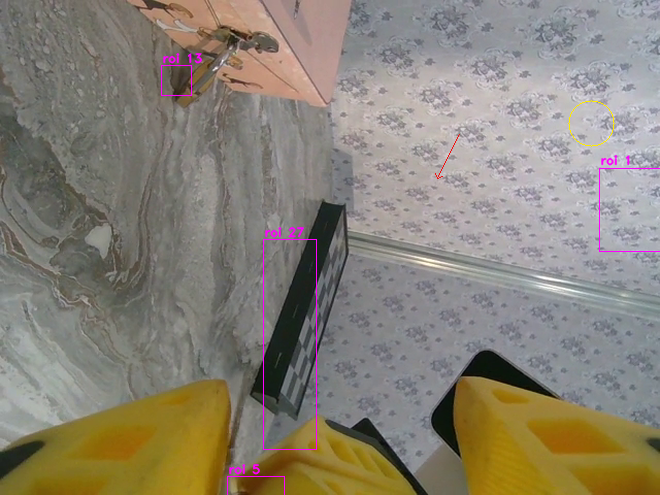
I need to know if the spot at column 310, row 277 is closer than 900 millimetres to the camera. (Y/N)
Y
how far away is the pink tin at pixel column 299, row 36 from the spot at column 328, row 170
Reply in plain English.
About 483 millimetres, straight-line.
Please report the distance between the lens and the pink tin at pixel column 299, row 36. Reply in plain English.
I'd say 247 millimetres.
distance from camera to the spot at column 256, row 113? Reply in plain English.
The spot at column 256, row 113 sits about 402 millimetres away.
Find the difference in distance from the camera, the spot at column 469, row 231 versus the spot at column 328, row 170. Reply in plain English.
Around 138 millimetres deeper.
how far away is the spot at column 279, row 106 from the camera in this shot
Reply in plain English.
The spot at column 279, row 106 sits about 457 millimetres away.
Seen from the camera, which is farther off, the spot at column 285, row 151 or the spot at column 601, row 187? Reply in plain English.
I think the spot at column 601, row 187.
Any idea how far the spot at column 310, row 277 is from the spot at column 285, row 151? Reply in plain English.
Looks like 230 millimetres.
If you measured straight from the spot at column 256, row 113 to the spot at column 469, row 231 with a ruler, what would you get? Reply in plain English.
601 millimetres
